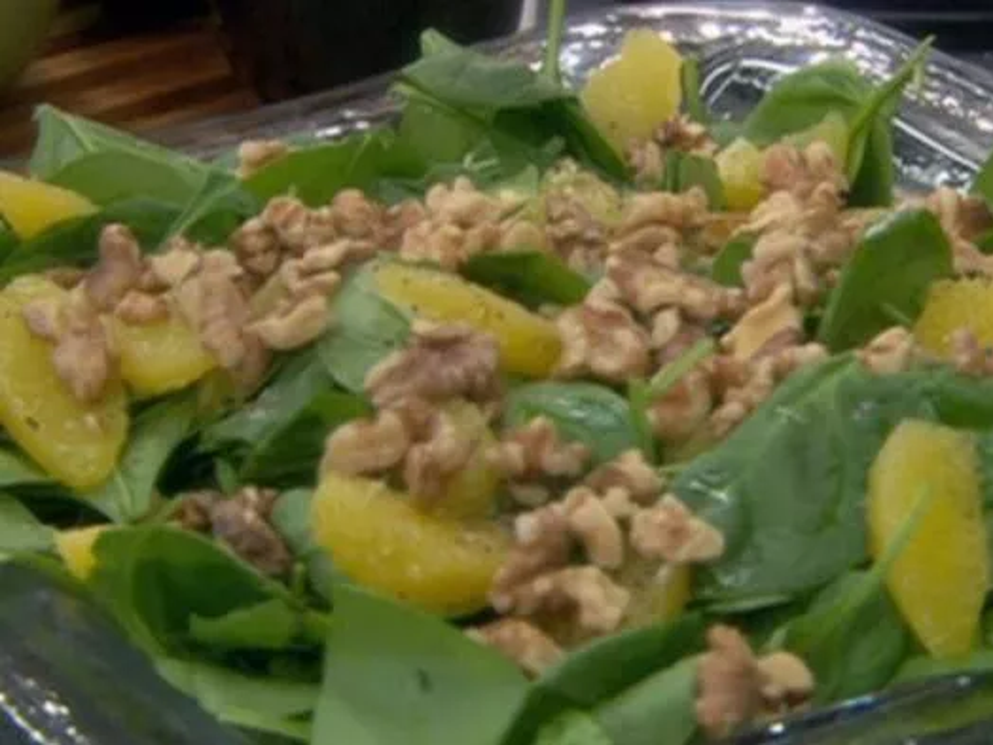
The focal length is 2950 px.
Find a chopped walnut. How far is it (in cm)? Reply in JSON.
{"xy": [436, 366], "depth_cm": 52.2}
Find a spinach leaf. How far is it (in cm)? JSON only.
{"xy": [830, 461], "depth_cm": 51.1}
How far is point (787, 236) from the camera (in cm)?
57.6
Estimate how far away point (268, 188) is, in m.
0.617
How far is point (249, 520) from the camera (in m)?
0.518
